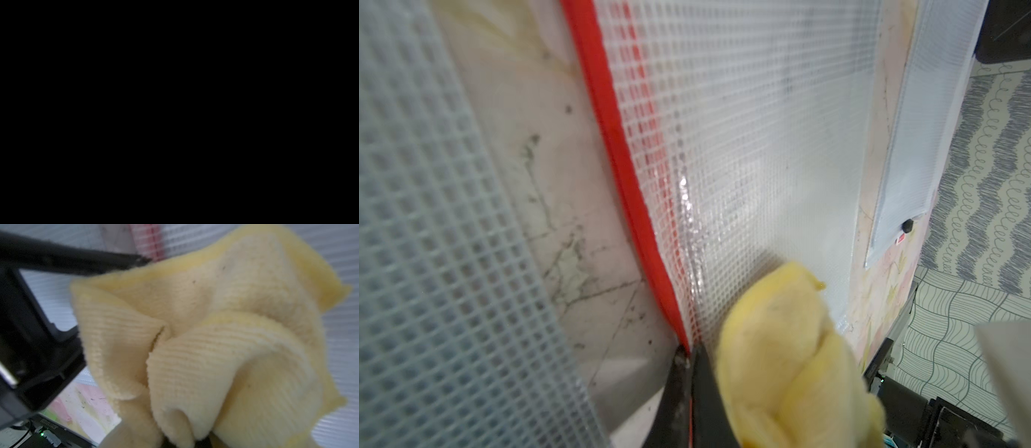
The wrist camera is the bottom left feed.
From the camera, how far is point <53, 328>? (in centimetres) 7.7 cm.
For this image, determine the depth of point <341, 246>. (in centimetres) 5.7 cm.
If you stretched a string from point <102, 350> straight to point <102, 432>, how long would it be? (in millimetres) 217 mm.
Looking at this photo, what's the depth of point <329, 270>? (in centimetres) 5.8 cm.
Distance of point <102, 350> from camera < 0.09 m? Yes.
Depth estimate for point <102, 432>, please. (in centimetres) 22.4 cm.
